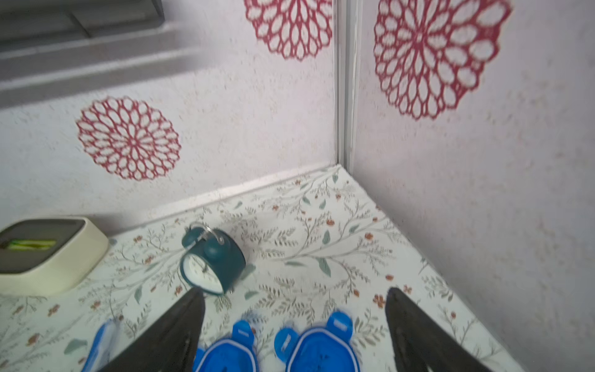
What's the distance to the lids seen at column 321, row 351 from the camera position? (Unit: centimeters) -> Estimated at 26.5 centimeters.
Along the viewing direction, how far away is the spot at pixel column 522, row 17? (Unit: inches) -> Around 7.2 inches.
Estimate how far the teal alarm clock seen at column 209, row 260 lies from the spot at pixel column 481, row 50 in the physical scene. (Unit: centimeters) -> They're about 40.3 centimeters apart.
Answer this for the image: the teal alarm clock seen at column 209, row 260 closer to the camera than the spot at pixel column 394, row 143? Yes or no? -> yes
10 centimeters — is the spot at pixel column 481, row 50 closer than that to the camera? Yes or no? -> no
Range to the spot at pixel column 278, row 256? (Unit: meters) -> 0.377 meters from the camera.
